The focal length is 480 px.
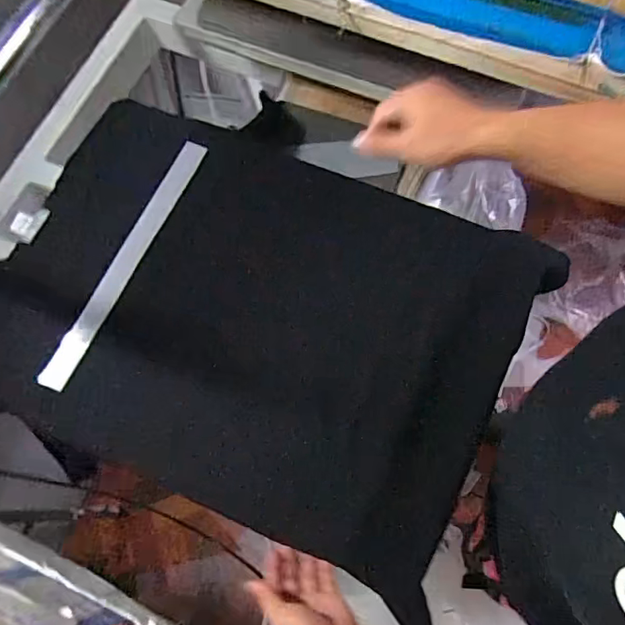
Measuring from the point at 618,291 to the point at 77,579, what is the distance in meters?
1.566

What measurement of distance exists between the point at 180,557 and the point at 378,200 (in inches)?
46.86

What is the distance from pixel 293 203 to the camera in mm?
617

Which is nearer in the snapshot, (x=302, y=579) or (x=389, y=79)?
(x=302, y=579)

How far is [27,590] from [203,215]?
46.7cm

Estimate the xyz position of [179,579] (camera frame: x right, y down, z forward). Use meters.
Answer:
(-0.355, 0.730, 1.296)

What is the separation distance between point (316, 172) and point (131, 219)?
9.56 inches

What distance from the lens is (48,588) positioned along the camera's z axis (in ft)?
1.890

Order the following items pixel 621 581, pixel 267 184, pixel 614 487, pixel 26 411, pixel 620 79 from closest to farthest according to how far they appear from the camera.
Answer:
pixel 621 581 < pixel 614 487 < pixel 620 79 < pixel 26 411 < pixel 267 184

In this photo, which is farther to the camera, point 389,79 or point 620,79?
point 389,79

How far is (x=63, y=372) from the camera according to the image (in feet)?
1.889

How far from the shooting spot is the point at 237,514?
0.516 m

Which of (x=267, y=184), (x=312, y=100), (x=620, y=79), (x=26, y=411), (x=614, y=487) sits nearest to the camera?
(x=614, y=487)

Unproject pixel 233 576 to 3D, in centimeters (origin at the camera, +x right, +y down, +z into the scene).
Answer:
(-21.6, 74.5, 131.8)

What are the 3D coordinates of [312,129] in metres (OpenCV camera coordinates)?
(0.008, -0.263, 0.764)

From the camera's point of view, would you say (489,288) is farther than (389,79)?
No

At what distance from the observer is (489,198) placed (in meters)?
1.096

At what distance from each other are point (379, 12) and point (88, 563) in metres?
1.368

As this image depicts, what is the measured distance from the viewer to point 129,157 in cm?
67.1

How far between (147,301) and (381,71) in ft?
1.356

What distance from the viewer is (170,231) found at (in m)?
0.623

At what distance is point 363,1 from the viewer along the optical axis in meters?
0.553

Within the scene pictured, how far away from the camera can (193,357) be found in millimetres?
600
